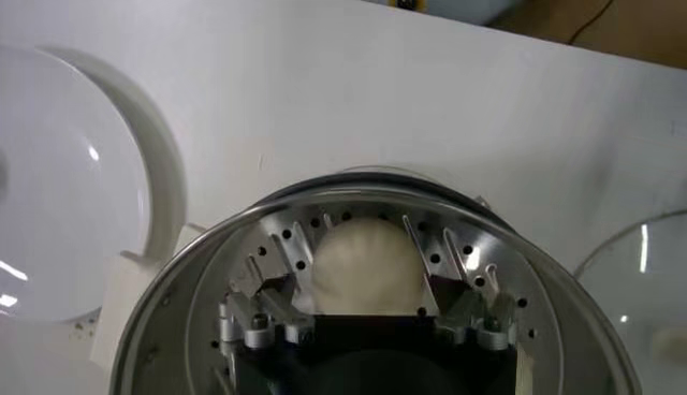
Depth of the baozi located at column 363, row 266 from the viewer? Report lengths in m.
0.211
Range to pixel column 158, row 253? Report lengths in m.
0.421
depth from camera for pixel column 592, row 264
Report lengths in m.
0.380
Is pixel column 25, row 187 or pixel column 474, row 86 the nearer one?
pixel column 474, row 86
